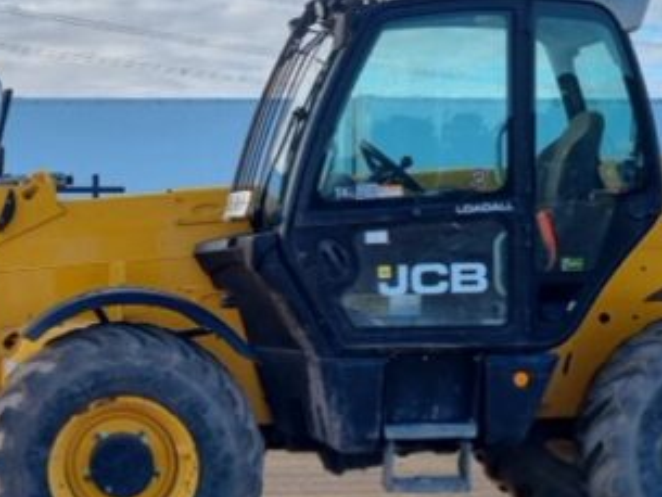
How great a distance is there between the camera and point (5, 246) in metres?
6.54

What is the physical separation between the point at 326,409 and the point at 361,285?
529 millimetres

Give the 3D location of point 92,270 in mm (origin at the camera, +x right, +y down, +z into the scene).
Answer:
(-1040, 94, 6592)

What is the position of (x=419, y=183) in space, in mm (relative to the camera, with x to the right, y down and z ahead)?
(362, -268, 6361)

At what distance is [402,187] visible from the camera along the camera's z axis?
633 cm

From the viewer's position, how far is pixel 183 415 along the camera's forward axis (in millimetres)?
6019

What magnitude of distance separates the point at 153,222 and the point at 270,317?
71cm

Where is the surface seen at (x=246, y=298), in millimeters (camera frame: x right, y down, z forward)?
(-364, 214, 6556)

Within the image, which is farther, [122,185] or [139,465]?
[122,185]

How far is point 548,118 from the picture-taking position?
650 cm

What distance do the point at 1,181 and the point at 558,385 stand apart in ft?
8.62

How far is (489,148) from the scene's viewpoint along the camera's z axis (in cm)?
641

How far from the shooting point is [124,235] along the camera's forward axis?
6.66 meters

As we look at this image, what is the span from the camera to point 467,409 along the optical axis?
6521mm

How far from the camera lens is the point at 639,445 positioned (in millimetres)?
6352

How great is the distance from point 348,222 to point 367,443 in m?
0.93

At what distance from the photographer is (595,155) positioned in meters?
6.58

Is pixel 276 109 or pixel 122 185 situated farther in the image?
pixel 122 185

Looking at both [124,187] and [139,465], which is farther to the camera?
[124,187]

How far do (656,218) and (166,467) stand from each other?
2.33 meters

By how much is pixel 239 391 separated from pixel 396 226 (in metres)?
0.93
